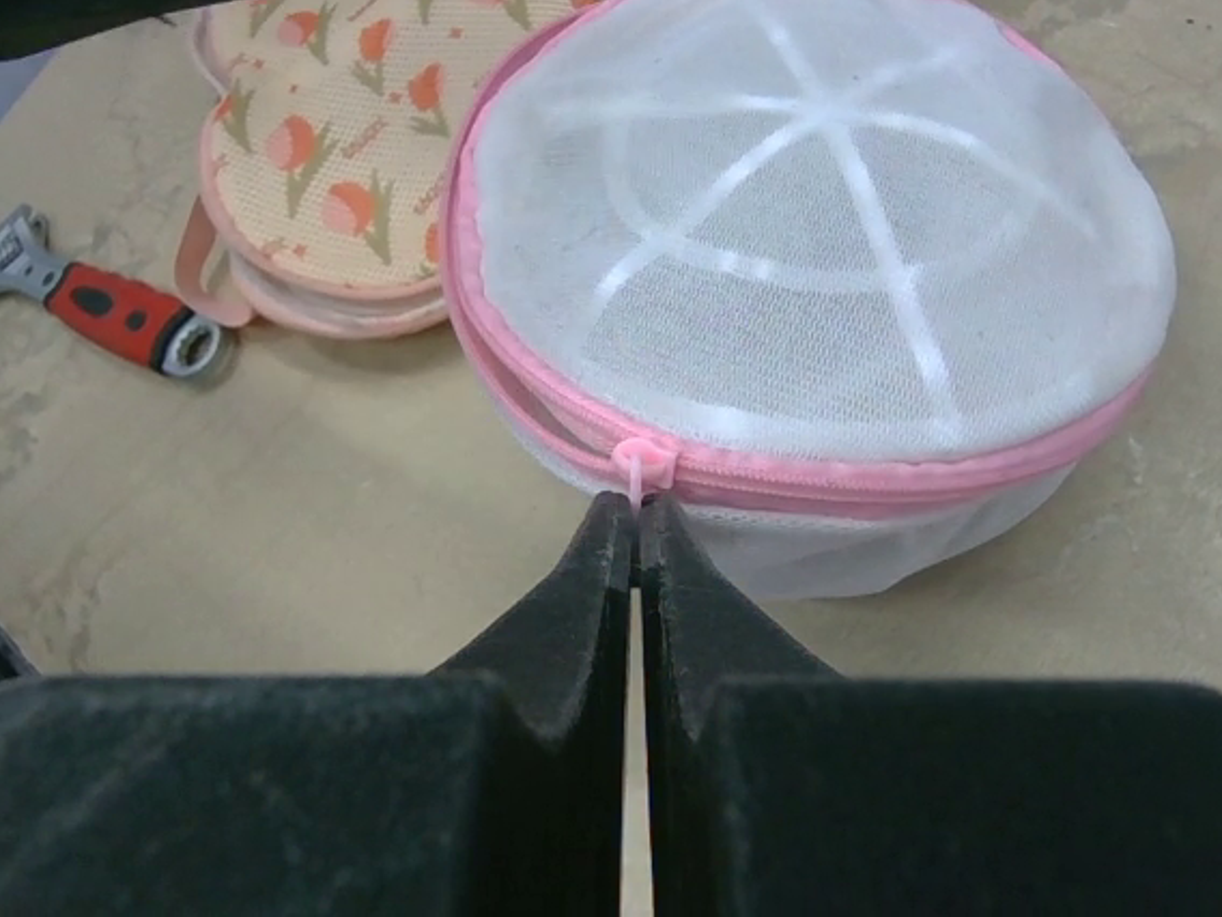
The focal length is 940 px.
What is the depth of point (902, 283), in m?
0.162
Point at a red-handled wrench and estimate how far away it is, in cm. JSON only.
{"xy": [123, 315], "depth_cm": 42.8}
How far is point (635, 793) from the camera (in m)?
0.083
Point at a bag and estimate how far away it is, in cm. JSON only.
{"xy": [807, 244], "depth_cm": 16.4}
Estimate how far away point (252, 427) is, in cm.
38.8
